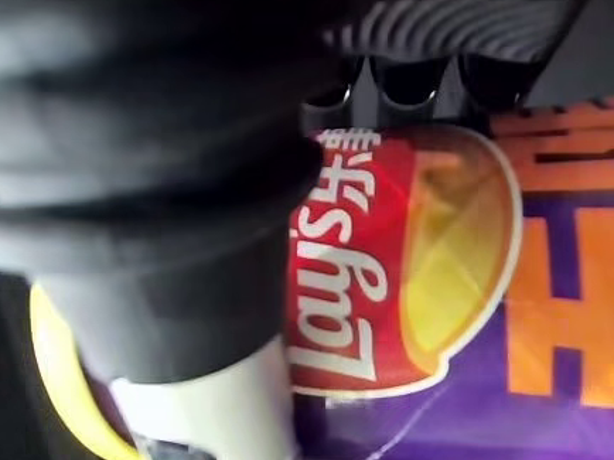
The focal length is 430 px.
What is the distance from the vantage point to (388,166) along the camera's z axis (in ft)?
0.277

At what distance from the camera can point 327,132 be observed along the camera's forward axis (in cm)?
9.8

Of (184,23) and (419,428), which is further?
(419,428)

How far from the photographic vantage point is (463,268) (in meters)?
0.074

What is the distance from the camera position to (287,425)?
0.073 metres

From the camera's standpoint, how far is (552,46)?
0.267 ft

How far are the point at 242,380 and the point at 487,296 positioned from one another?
4.4 cm

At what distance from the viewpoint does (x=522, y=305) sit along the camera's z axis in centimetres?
7.2

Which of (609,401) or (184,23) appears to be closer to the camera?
(184,23)

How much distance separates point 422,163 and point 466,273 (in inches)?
0.92

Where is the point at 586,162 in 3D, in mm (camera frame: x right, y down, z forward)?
(53, -13, 80)

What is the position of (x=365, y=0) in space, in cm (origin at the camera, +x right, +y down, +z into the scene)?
(0.8, -3.2, 6.2)

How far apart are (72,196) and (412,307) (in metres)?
0.055

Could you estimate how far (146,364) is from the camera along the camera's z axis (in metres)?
0.059

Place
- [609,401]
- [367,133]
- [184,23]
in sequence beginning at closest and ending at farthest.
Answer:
[184,23], [609,401], [367,133]

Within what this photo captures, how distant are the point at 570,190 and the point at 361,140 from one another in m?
0.041

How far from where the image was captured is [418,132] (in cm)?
9.0

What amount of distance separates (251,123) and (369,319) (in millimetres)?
43

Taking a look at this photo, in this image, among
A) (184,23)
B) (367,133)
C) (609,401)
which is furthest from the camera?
(367,133)

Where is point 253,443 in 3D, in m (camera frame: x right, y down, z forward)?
(-0.009, 0.035, 0.067)

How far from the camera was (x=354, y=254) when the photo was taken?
7.9cm
